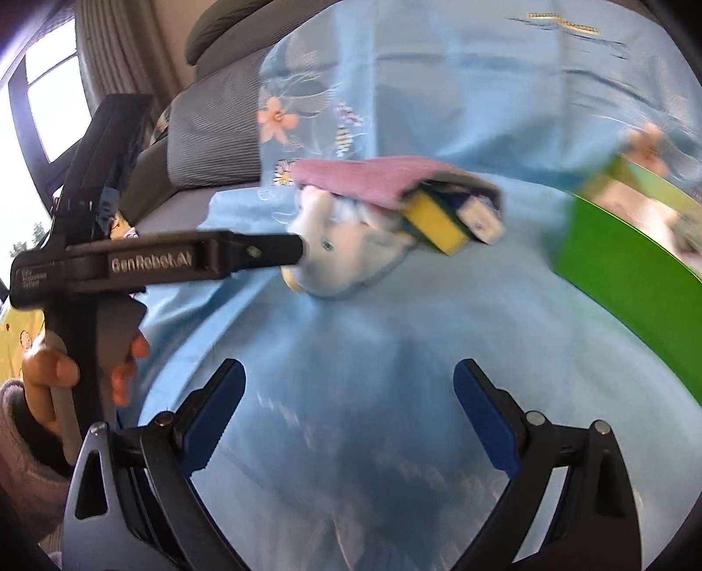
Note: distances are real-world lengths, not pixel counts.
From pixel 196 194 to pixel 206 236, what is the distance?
647 mm

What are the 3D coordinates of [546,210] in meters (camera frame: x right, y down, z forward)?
(0.210, -0.082, 0.228)

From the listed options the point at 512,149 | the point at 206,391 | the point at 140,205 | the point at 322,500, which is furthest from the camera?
the point at 140,205

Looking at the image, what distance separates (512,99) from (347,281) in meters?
0.290

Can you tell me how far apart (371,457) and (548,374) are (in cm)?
11.4

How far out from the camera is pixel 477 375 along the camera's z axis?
0.093 metres

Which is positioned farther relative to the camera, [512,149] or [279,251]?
[512,149]

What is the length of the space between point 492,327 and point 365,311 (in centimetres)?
9.3

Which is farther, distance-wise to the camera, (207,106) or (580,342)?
(207,106)

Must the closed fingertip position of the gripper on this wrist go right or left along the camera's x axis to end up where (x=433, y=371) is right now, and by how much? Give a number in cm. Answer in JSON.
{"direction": "right", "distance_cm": 4.7}

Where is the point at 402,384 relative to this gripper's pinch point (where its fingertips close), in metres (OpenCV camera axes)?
(0.028, 0.022, 0.022)

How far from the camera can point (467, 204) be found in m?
0.195

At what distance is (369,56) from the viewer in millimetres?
282

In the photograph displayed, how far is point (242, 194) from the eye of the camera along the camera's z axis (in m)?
0.341

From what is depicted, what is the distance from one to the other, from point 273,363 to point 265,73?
1.613ft

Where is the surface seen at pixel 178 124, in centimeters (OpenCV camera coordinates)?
(-52.2, -48.6, 56.9)

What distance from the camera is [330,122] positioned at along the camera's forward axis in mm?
379

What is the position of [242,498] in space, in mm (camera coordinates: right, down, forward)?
(-65, 126, 113)

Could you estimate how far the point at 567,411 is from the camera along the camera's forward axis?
0.337ft

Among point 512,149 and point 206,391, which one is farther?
point 512,149

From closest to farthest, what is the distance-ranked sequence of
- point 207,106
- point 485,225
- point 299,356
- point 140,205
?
point 299,356 → point 485,225 → point 207,106 → point 140,205

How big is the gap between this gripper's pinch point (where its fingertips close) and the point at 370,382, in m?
0.037

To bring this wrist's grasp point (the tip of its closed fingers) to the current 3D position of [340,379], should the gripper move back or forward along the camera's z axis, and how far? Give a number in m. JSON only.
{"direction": "forward", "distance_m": 0.035}

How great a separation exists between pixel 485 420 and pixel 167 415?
0.356ft

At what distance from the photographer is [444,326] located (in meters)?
0.173

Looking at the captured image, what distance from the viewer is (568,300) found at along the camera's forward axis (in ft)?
0.500

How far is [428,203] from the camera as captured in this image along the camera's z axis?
190mm
